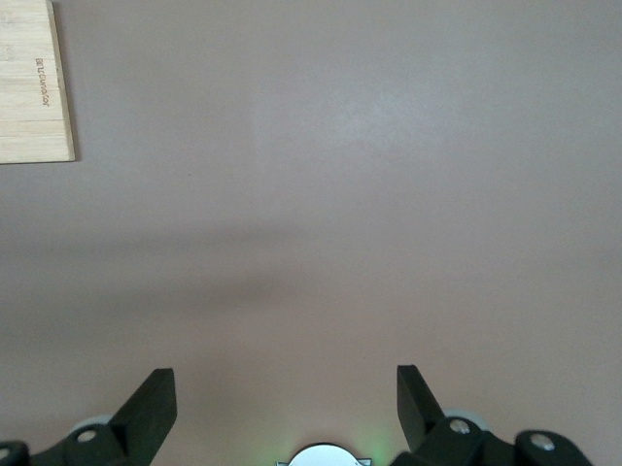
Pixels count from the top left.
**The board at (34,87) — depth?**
0.577 m.

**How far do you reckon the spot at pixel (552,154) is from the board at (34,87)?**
0.834 m.

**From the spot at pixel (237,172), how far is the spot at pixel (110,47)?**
0.275 m.

